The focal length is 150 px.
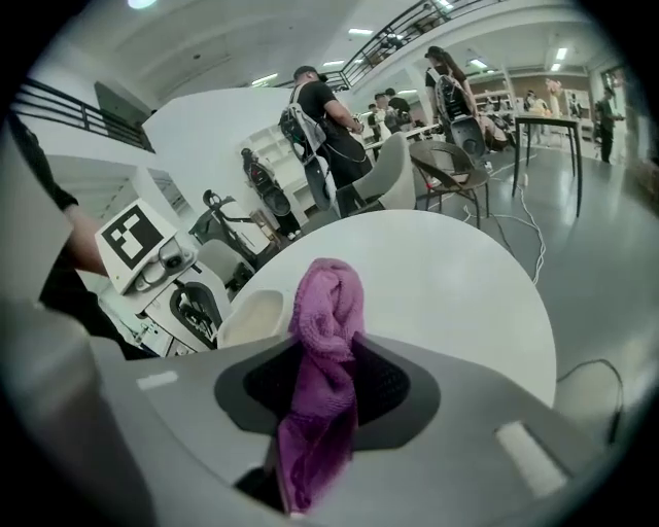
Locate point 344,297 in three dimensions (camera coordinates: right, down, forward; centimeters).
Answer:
(1.1, 2.6, 10.0)

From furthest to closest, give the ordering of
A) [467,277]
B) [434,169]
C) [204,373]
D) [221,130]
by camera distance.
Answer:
[221,130], [434,169], [467,277], [204,373]

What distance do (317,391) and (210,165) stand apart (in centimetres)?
330.4

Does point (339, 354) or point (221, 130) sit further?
point (221, 130)

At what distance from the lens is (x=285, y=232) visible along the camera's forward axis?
2.643 meters

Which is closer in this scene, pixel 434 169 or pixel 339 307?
pixel 339 307

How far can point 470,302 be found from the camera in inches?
4.52

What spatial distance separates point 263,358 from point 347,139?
1204 millimetres

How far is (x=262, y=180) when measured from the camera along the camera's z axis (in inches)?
80.78

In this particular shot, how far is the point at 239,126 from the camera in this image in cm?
207.3

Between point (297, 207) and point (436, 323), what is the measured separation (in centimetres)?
284.7

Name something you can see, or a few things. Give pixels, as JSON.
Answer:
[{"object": "cloth", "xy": [327, 304]}, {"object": "tall dark table", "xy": [546, 120]}]

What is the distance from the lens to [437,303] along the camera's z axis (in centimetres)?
13.6

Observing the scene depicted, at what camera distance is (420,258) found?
18.5cm

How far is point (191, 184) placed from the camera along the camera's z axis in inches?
78.38

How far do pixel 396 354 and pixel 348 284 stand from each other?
5.1 cm

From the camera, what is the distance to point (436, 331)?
0.119 metres

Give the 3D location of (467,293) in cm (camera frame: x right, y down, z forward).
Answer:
(13.7, 3.4, 12.1)
